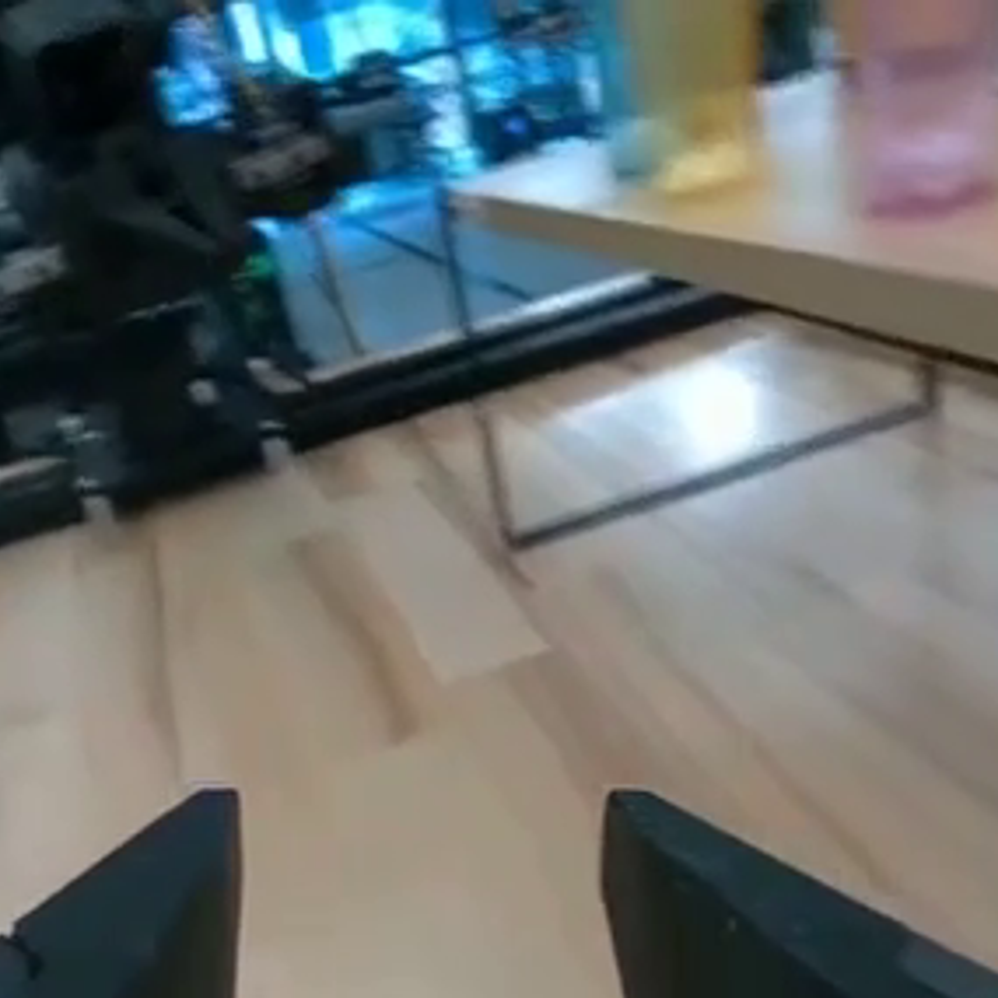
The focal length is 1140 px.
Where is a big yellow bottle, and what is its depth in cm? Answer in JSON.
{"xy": [681, 134], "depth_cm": 31.7}
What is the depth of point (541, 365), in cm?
68.0
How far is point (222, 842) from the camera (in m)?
0.093
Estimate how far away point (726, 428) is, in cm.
53.5
